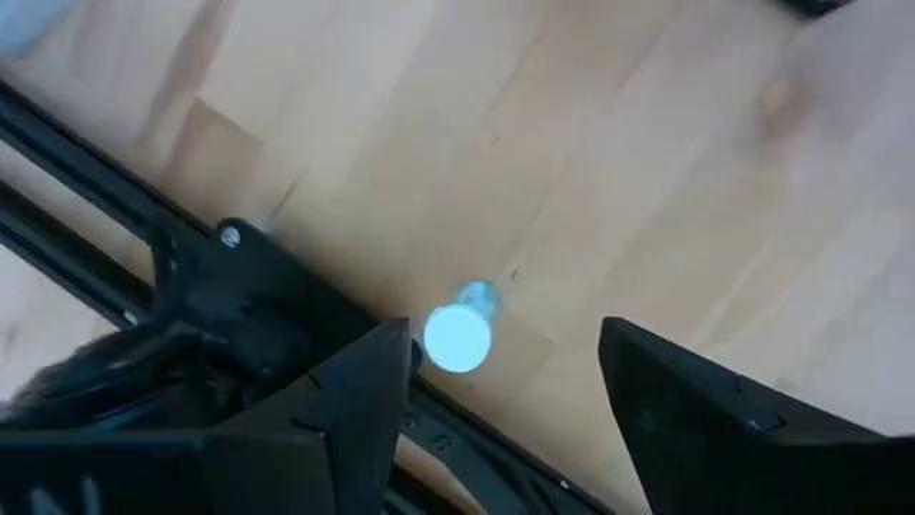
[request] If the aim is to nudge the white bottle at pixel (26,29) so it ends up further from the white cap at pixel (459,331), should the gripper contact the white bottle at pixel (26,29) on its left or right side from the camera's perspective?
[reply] Right.
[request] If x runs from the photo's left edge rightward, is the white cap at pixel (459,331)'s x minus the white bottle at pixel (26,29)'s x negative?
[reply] No.
